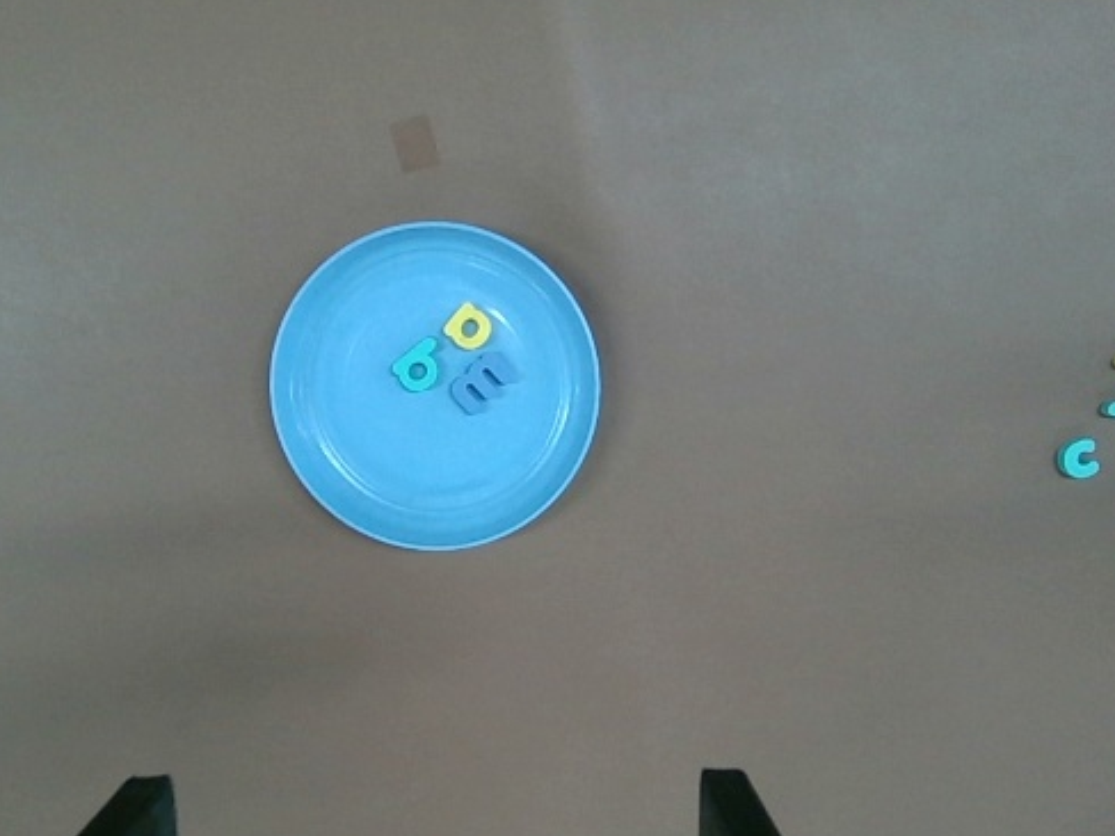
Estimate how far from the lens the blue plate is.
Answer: approx. 55.6 cm
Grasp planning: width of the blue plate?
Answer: approx. 20.0 cm
